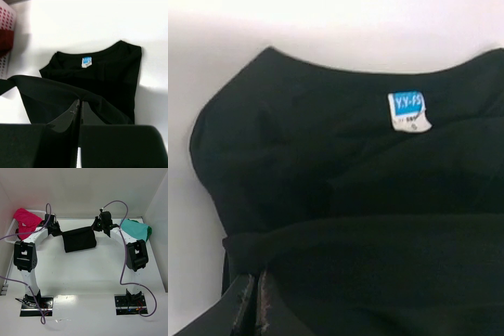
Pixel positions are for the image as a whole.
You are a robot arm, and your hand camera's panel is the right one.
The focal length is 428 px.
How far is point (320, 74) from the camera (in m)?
0.237
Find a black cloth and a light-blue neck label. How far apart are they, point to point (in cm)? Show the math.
Black cloth: pixel (361, 178), depth ≈ 25.3 cm
Light-blue neck label: pixel (410, 108), depth ≈ 26.0 cm
Difference in the image plane ≈ 5.4 cm
Depth difference = 26.0 - 25.3 = 0.7 cm
Straight-line distance = √(difference in the image plane² + depth difference²) = √(5.4² + 0.7²) = 5.4 cm
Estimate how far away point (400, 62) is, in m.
0.256
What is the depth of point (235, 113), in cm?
22.2
